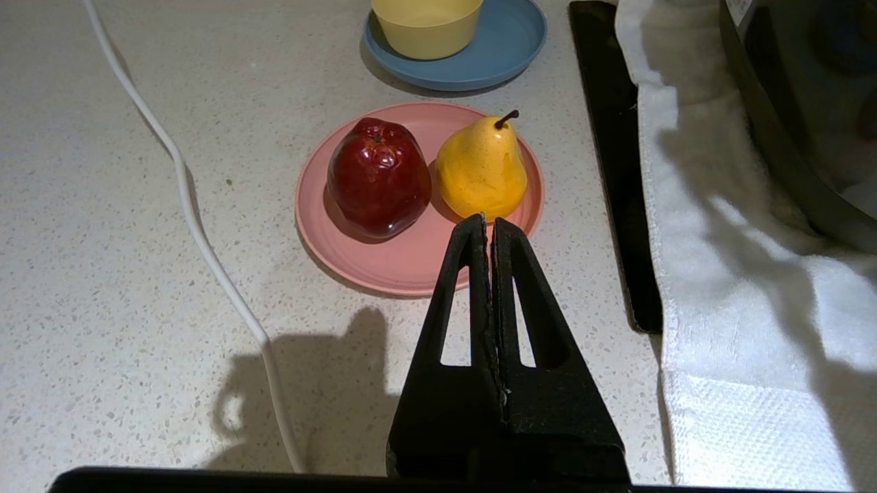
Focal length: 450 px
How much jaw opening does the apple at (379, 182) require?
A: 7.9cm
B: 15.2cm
A
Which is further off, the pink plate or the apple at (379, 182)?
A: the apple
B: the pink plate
B
